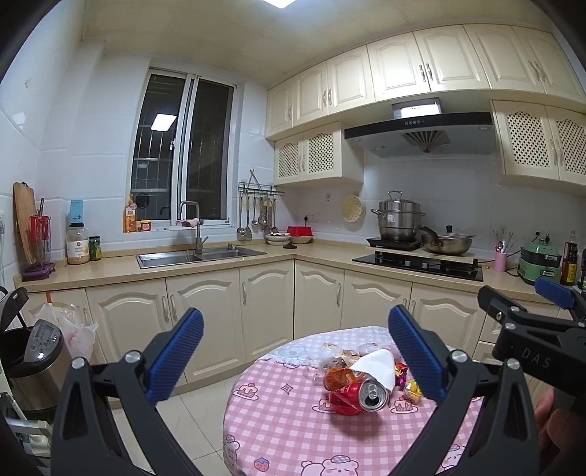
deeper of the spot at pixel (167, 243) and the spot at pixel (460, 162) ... spot at pixel (167, 243)
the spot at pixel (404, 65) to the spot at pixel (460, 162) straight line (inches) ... 28.9
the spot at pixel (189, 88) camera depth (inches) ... 56.4
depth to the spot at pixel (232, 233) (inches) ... 72.6
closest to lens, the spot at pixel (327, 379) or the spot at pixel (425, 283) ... spot at pixel (327, 379)
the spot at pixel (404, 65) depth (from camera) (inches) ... 36.2
